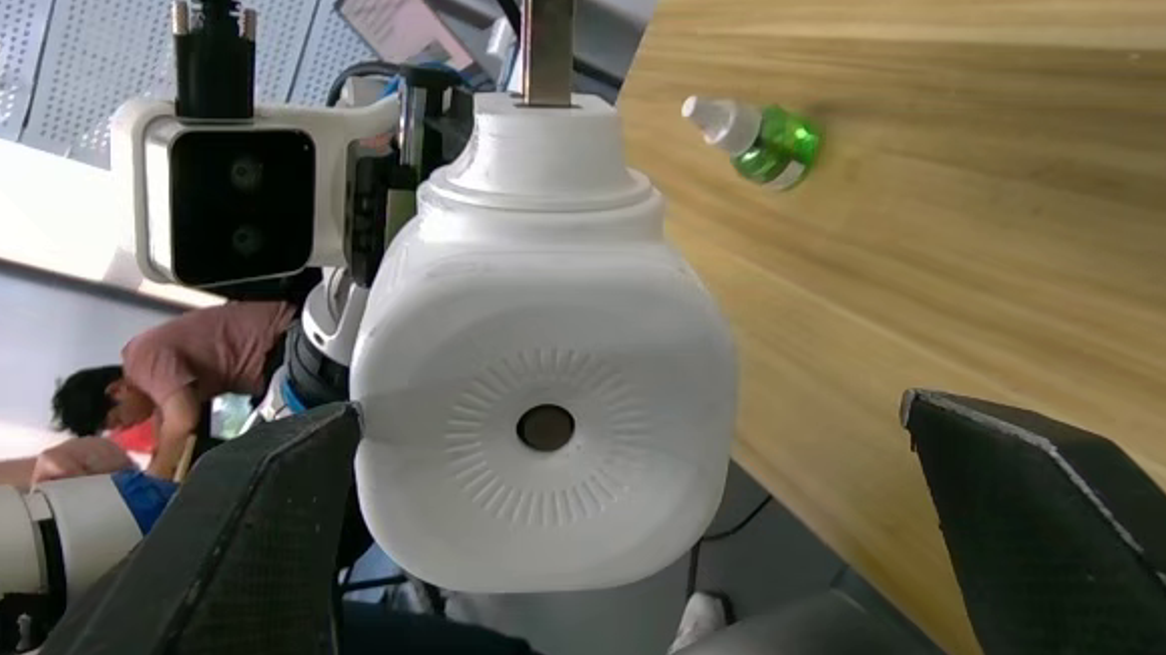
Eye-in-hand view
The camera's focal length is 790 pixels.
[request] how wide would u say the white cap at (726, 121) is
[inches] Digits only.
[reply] 1.0
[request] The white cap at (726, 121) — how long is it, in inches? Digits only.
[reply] 1.7
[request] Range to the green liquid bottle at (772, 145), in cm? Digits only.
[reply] 43.5
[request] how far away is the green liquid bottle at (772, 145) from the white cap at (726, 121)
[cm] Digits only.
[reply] 3.0
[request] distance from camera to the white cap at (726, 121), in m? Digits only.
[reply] 0.428
